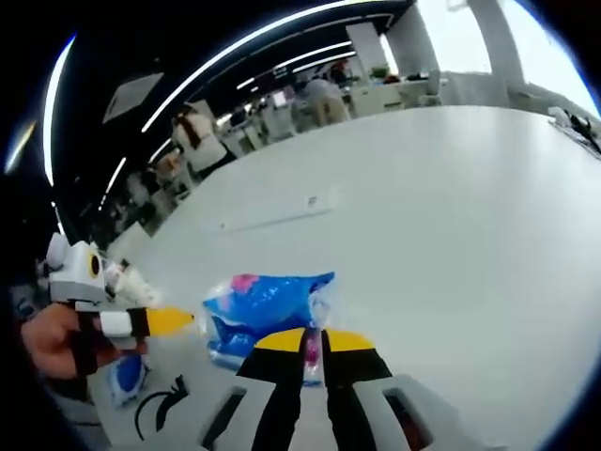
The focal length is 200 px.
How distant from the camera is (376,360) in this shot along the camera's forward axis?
7.1 cm

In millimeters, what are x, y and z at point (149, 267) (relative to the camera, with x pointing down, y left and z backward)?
(93, 441, -417)

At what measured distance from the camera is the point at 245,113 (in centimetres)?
297.6

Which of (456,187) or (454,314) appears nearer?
(454,314)

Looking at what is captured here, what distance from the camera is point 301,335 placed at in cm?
9.6

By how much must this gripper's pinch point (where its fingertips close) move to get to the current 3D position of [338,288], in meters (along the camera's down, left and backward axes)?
(-0.003, -0.017, -0.055)

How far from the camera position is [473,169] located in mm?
222

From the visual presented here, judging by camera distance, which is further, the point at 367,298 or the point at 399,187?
the point at 399,187

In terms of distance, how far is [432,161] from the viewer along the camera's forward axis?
278 millimetres

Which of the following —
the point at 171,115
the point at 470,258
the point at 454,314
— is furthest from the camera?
the point at 171,115

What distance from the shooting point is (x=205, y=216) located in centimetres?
48.1

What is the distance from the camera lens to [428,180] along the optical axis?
0.245 metres

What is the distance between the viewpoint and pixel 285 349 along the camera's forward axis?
0.083 meters

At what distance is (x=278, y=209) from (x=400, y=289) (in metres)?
0.247

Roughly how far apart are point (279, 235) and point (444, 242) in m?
0.214

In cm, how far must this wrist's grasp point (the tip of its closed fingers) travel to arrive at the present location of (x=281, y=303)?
3.9

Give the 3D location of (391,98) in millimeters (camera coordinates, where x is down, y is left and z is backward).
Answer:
(-2018, -1226, -2268)

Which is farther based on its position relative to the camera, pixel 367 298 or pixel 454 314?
pixel 367 298

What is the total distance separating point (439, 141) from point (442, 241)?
0.953 ft

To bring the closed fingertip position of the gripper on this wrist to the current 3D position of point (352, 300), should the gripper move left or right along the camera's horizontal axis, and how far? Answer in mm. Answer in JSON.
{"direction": "right", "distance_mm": 28}

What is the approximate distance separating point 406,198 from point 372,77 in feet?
11.102

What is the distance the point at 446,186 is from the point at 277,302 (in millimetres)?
258

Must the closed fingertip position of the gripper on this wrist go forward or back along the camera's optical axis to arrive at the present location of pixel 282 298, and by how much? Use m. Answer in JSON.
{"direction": "forward", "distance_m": 0.025}

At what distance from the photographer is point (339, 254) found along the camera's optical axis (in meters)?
0.215

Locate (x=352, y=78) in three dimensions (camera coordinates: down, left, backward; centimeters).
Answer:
(-350.1, -99.0, -339.5)

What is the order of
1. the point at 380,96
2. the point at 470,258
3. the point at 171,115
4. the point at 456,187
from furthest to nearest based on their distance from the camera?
the point at 171,115 > the point at 380,96 > the point at 456,187 > the point at 470,258

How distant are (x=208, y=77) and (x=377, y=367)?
4714mm
